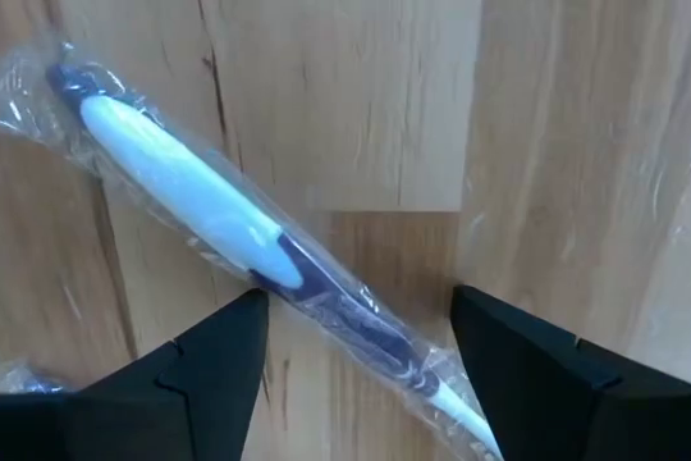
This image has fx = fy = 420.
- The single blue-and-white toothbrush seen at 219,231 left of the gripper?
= Yes.
